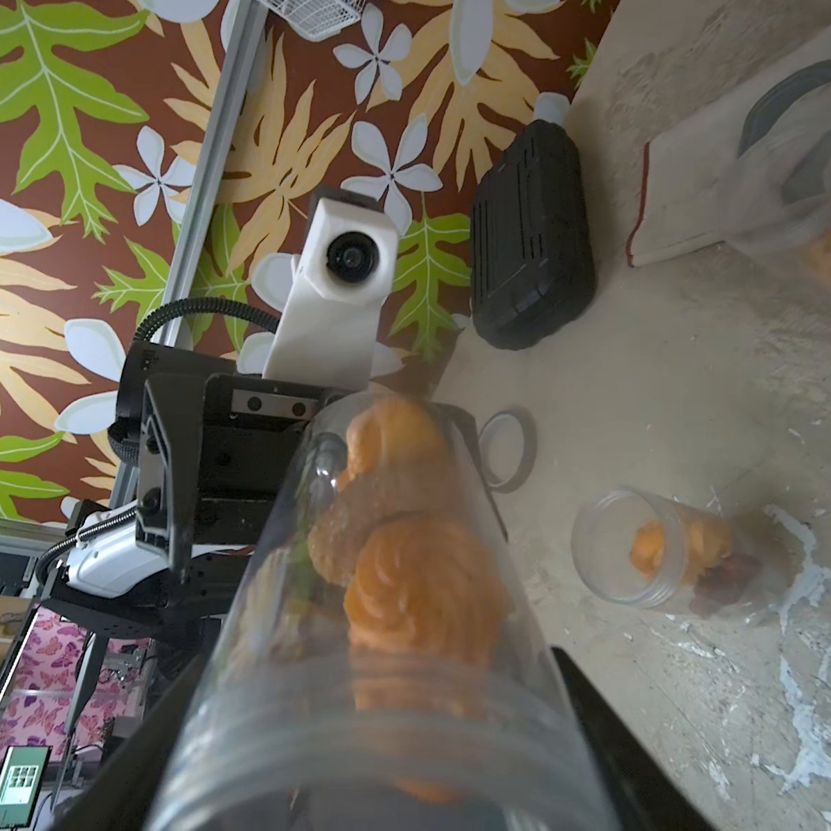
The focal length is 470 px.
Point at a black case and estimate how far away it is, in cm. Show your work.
Pixel: (533, 269)
Endpoints: (531, 124), (535, 343)
Apparent size = sqrt((535 - 531)**2 + (343 - 124)**2) = 219 px
Physical size ~ 24.9 cm
Distance from the camera = focal length * physical size / apparent size = 470 * 24.9 / 219 = 53.4 cm
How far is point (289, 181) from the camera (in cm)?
61.4
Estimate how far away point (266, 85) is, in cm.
56.4
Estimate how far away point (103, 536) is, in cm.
39.1
